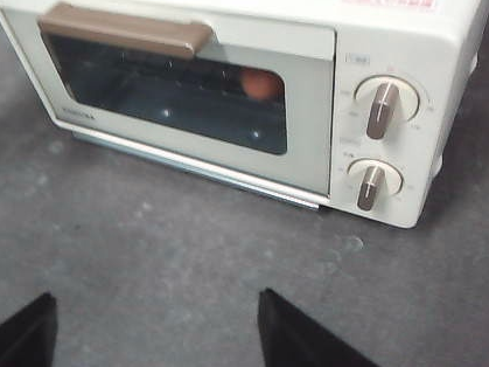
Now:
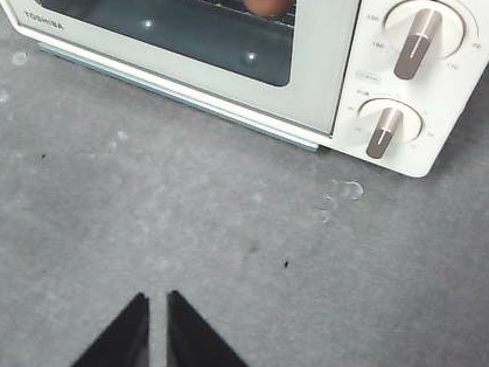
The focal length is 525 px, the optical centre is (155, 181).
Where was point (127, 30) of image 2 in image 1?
[150, 118]
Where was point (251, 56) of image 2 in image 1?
[256, 134]
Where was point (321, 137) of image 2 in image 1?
[320, 197]
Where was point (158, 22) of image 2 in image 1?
[176, 110]
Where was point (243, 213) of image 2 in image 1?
[257, 268]
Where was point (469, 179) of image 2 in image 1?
[457, 230]
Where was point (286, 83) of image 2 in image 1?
[285, 152]
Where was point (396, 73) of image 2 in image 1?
[368, 134]
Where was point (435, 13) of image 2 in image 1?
[392, 85]
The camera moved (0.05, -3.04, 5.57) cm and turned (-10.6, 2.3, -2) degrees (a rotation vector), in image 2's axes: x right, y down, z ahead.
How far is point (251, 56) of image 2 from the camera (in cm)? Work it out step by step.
Same point in image 1: (256, 134)
Lens distortion: small
With the camera's turn undone = (256, 134) rotated by (10.6, -2.3, 2) degrees = (241, 37)
Parallax in y = 37 - 56 = -19 px
Pixels from centre = 37 - 181 = -144 px
Depth = (focal length · move down - pixels from centre · move ahead) / parallax = (525 · (-3.04) - (-144) · 5.57) / (-19) = (-1596 - (-802.08)) / (-19) = -793.92 / (-19) = 41.8 cm
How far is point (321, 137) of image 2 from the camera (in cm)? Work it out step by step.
Same point in image 1: (320, 197)
Lens distortion: small
With the camera's turn undone = (320, 197) rotated by (10.6, -2.3, 2) degrees = (300, 105)
Parallax in y = 105 - 137 = -32 px
Pixels from centre = 105 - 181 = -76 px
Depth = (focal length · move down - pixels from centre · move ahead) / parallax = (525 · (-3.04) - (-76) · 5.57) / (-32) = (-1596 - (-423.32)) / (-32) = -1172.68 / (-32) = 36.6 cm
